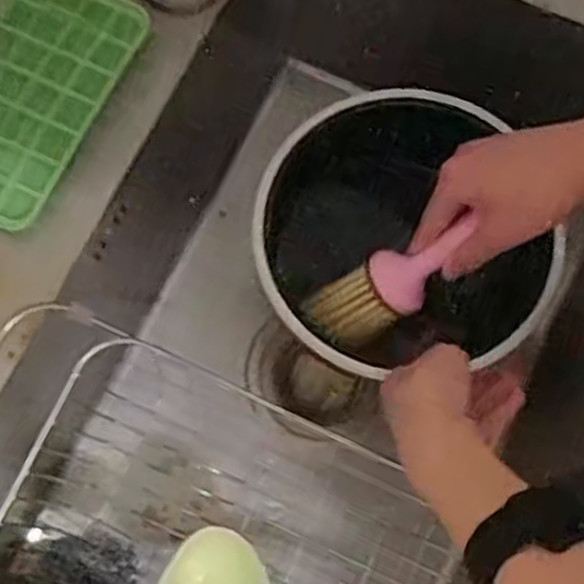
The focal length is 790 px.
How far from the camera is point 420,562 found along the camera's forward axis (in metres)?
0.553

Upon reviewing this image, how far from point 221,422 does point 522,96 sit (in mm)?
357

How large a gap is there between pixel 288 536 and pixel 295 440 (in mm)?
80

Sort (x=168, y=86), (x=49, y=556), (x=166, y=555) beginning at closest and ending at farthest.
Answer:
(x=49, y=556) → (x=168, y=86) → (x=166, y=555)

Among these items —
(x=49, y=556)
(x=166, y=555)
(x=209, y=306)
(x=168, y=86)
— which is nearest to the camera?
(x=49, y=556)

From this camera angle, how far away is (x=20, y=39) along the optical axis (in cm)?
53.8

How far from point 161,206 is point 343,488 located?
11.22 inches

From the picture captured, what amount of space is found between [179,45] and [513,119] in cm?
26.3

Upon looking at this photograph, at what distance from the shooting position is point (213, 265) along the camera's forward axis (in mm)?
715

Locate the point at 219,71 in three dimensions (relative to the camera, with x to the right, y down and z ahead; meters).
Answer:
(-0.060, -0.183, 0.659)

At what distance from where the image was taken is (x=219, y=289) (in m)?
0.719

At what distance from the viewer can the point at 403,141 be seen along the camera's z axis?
636 mm

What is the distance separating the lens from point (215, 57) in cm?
65.5

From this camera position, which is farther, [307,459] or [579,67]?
[307,459]

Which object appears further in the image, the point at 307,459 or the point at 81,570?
the point at 307,459

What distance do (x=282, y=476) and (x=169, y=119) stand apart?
316 millimetres

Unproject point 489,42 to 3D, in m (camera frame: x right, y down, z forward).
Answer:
(0.148, -0.187, 0.600)

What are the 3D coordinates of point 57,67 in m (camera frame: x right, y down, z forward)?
(-0.161, -0.154, 0.538)

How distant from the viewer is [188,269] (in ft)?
2.326

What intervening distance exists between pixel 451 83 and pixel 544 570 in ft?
1.301

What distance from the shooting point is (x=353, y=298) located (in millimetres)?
593

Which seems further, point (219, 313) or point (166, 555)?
point (219, 313)

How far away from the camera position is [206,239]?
0.709 metres
